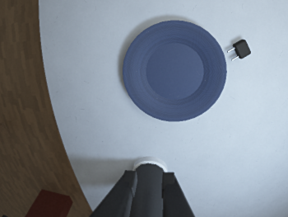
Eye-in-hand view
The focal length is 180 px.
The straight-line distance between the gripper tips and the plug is 0.299m.
